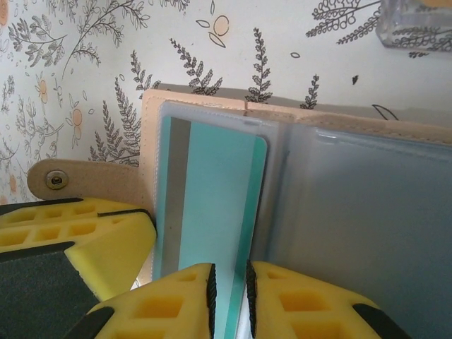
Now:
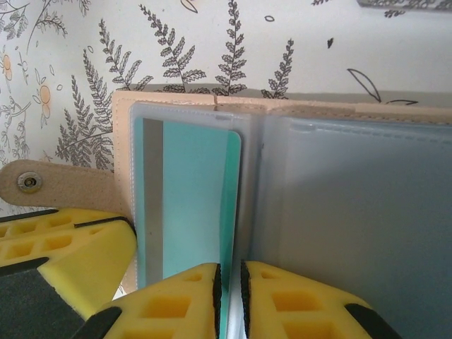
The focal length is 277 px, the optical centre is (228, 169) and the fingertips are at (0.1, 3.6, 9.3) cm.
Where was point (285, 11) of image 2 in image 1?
[311, 49]
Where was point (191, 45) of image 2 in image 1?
[219, 77]
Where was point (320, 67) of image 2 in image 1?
[345, 101]
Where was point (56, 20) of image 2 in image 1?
[90, 50]
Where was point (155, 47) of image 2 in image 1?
[183, 77]
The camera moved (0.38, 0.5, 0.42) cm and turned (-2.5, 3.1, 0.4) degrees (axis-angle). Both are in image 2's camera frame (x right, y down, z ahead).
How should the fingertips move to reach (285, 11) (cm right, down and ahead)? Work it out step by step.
In image 1: (311, 49)
Lens distortion: small
Corrected for the turn = (311, 49) rotated by (2.5, -3.1, -0.4) degrees = (296, 36)
Shift in y = 36 − 11 = 25 px
Pixels from centre = 36 − 169 = -133 px
Depth = (focal length × move down − pixels from centre × move ahead) / shift = (277 × 0.5 − (-133) × 0.42) / 25 = (138.5 − (-55.86)) / 25 = 194.36 / 25 = 7.8 cm
Right of the camera = (x − centre x) × depth / focal length = (285 − 228) × 7.8 / 277 = 1.6 cm
Down from the camera = (y − centre y) × depth / focal length = (11 − 169) × 7.8 / 277 = -4.4 cm
Offset = (right, down, depth) − fingertips = (1.6, -4.4, 7.8) − (0.1, 3.6, 9.3) = (1.5, -8.0, -1.5) cm
Between the fingers? no
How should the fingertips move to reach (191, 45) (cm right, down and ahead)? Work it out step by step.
In image 1: (219, 77)
Lens distortion: small
Corrected for the turn = (219, 77) rotated by (2.5, -3.1, -0.4) degrees = (203, 63)
Shift in y = 63 − 45 = 18 px
Pixels from centre = 63 − 169 = -106 px
Depth = (focal length × move down − pixels from centre × move ahead) / shift = (277 × 0.5 − (-106) × 0.42) / 18 = (138.5 − (-44.52)) / 18 = 183.02 / 18 = 10.2 cm
Right of the camera = (x − centre x) × depth / focal length = (191 − 228) × 10.2 / 277 = -1.4 cm
Down from the camera = (y − centre y) × depth / focal length = (45 − 169) × 10.2 / 277 = -4.6 cm
Offset = (right, down, depth) − fingertips = (-1.4, -4.6, 10.2) − (0.1, 3.6, 9.3) = (-1.5, -8.2, 0.9) cm
Between the fingers? no
